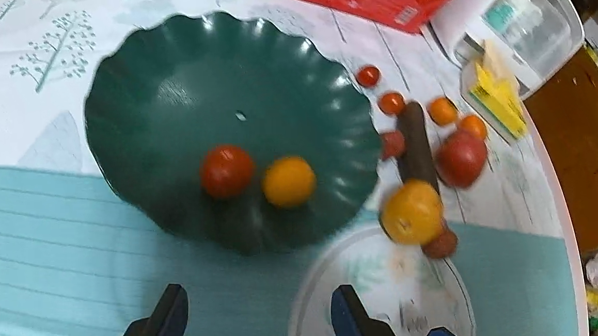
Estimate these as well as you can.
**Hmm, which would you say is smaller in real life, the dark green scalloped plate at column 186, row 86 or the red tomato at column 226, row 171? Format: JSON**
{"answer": "red tomato"}

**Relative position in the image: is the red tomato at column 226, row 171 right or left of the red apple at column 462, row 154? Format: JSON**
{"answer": "left"}

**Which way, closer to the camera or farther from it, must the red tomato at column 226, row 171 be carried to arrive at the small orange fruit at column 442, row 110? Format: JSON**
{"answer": "farther"}

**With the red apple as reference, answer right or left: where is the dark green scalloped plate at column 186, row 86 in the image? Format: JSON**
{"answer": "left"}

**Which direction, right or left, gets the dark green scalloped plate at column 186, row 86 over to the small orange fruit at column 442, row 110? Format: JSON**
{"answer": "right"}

